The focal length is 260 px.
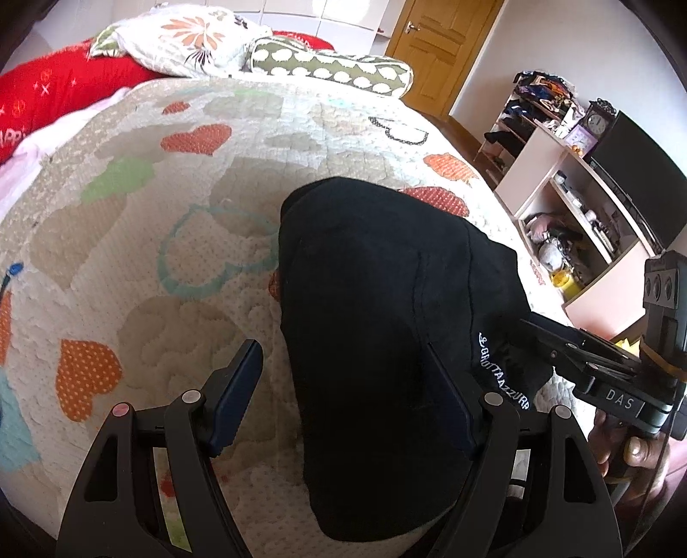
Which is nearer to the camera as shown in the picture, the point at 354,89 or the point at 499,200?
the point at 354,89

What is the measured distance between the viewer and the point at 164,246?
163 mm

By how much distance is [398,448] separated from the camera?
9.2cm

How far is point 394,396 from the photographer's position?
105mm

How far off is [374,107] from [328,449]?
22.11 inches

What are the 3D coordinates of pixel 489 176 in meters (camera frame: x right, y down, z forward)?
(1.232, -0.861, 1.810)

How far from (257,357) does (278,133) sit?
29.8cm

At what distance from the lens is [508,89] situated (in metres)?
1.623

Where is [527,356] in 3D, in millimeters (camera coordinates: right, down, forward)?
(128, 52, 143)

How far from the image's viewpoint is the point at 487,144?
71.75 inches

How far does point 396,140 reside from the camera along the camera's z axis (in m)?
0.361

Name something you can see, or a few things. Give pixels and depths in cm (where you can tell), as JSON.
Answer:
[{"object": "heart-patterned quilt", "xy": [150, 241], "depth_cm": 16.3}, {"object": "black pants", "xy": [387, 309], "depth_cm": 12.3}, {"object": "dark screen", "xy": [642, 176]}]

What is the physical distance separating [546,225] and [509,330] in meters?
1.556

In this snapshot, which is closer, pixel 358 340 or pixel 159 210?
pixel 358 340

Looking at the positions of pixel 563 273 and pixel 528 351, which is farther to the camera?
pixel 563 273

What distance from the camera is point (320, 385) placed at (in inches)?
4.25

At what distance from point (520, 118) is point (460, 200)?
2021 millimetres

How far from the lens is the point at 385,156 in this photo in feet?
1.028
